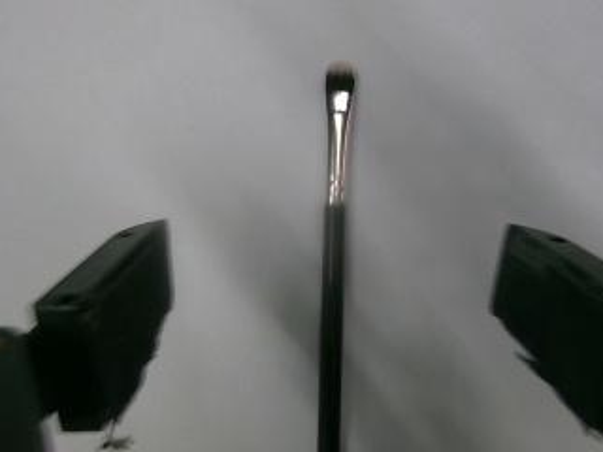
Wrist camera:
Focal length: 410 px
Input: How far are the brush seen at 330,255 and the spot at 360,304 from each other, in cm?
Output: 2.0cm.
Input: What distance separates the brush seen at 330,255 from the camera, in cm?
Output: 14.4cm.
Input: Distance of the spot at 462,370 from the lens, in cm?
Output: 13.8cm.
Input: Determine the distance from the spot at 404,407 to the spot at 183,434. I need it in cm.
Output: 7.7cm.
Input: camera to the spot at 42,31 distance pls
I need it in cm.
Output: 16.4cm.
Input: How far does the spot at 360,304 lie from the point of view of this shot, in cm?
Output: 14.3cm.
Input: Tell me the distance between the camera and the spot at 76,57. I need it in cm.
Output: 16.2cm.
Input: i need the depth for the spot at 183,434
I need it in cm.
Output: 14.2cm.
